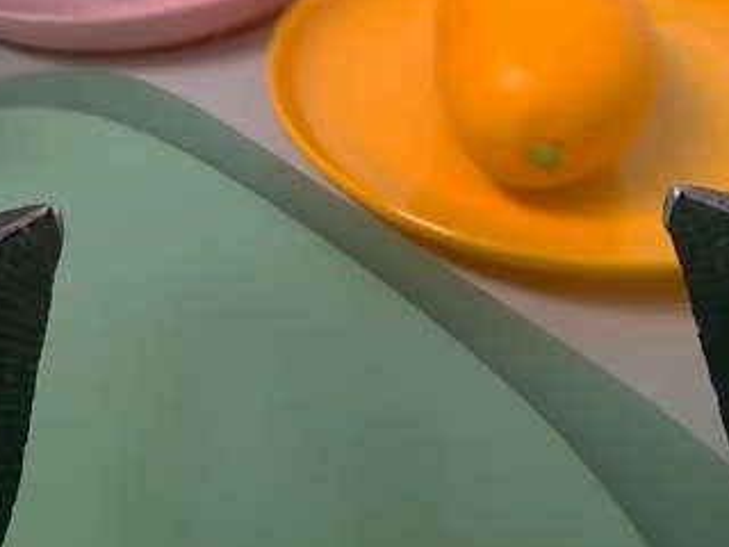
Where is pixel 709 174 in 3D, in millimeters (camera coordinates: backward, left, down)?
(-255, -95, -28)

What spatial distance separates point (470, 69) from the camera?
24.2 cm

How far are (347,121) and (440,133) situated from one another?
0.029 metres

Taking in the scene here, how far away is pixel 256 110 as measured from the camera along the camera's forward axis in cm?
29.1

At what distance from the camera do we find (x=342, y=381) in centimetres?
21.1

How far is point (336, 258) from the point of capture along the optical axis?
23.9 centimetres

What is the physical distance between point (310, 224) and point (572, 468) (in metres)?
0.095

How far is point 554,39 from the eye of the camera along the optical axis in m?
0.234

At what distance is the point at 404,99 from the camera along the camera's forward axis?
0.944 ft

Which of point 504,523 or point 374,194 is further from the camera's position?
point 374,194

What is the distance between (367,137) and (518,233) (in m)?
0.059

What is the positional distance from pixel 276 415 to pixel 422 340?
40mm

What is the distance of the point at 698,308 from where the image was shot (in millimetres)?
99

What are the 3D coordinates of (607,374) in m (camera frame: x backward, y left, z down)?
(-0.212, -0.054, 0.022)

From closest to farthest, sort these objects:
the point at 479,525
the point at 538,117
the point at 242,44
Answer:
the point at 479,525 → the point at 538,117 → the point at 242,44

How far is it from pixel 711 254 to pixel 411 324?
0.426ft

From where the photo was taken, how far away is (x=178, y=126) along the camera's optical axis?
0.938ft

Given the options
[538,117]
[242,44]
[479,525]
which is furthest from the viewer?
[242,44]

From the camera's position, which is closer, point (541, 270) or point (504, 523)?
point (504, 523)

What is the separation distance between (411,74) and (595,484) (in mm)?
156

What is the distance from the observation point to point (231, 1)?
0.316 m

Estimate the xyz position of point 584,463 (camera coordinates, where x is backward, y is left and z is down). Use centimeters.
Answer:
(-19.4, -4.5, 3.8)

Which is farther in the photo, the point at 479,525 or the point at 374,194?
the point at 374,194
